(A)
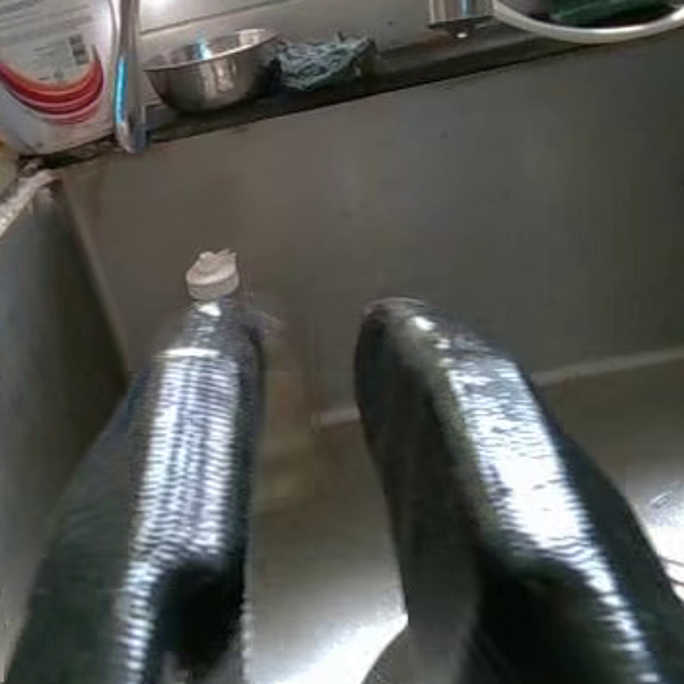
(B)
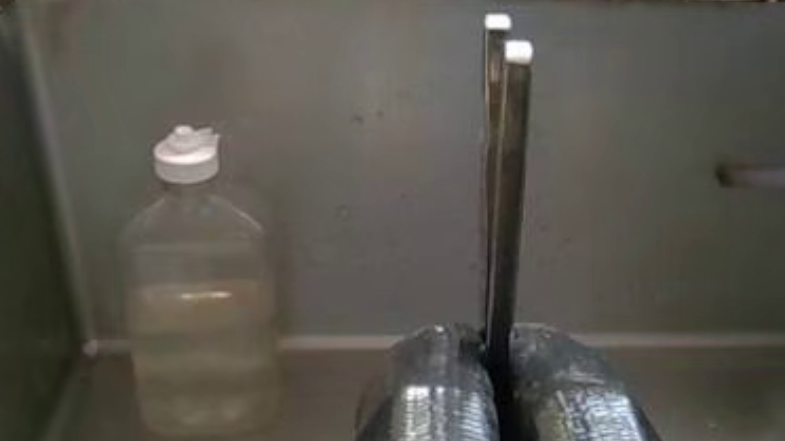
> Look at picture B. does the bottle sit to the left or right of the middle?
left
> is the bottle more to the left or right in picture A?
left
